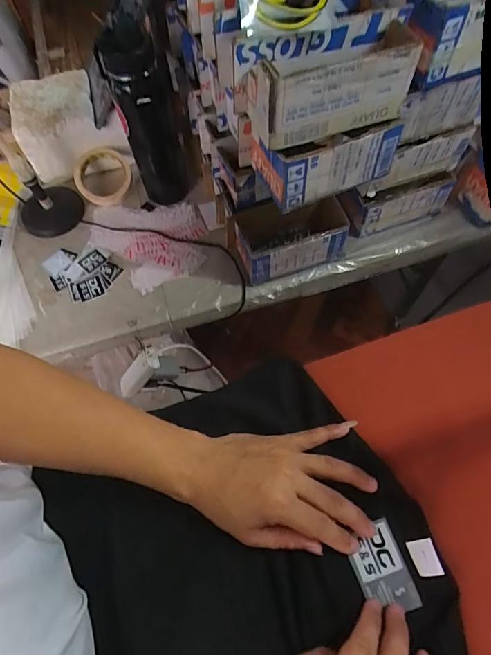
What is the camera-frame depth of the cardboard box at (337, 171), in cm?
46.1
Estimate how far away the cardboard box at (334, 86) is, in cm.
38.8
